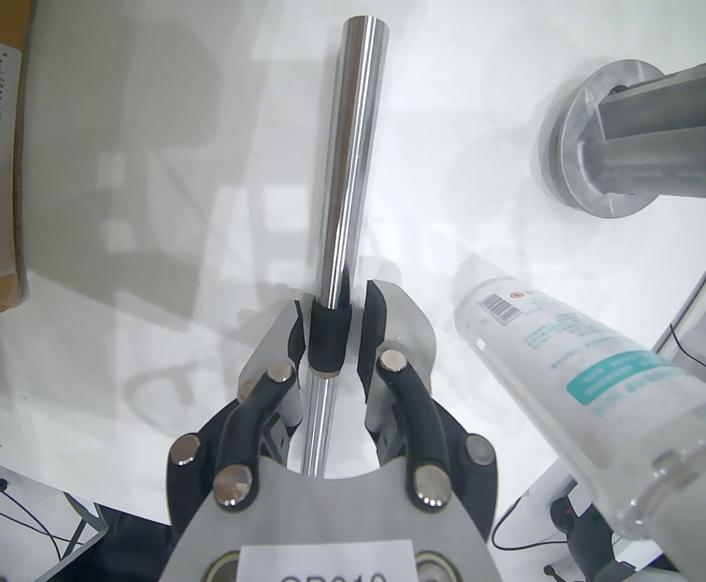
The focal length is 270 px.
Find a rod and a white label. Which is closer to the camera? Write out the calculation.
Rod: pixel (364, 43), depth ~ 8.2 cm
White label: pixel (371, 560), depth ~ 4.6 cm
Depths: 4.6 < 8.2
Closer: white label
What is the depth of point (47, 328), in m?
0.138
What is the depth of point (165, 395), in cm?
15.5
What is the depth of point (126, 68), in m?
0.092
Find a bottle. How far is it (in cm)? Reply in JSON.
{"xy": [621, 415], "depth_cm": 5.5}
